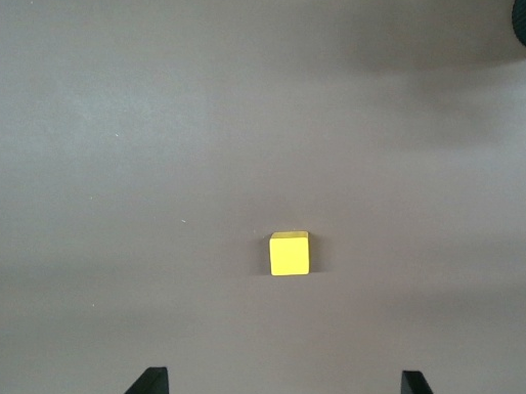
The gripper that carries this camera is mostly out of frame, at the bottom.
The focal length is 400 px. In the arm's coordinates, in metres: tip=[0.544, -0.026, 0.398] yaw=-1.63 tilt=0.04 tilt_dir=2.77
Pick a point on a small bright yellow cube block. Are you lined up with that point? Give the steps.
Small bright yellow cube block: pixel (288, 247)
Going straight down, the gripper lands at: (307, 240)
Offset right in the image ≈ -0.025 m
Offset up in the image ≈ -0.008 m
Image right, in the arm's axes = (cos(yaw), sin(yaw)) = (cos(-1.63), sin(-1.63)) = (-0.059, -0.998)
Image up, in the arm's axes = (-sin(yaw), cos(yaw)) = (0.998, -0.059)
Move = offset right × image right + offset up × image up = -0.025 × (-0.059, -0.998) + (-0.008) × (0.998, -0.059) = (-0.007, 0.025) m
Goal = tip + move = (0.544, -0.026) + (-0.007, 0.025) = (0.537, -0.001) m
Length of the move = √((-0.007)² + 0.025²) = 0.026 m
Lined up (within 0.02 m)? 0.026 ≥ 0.02, so no
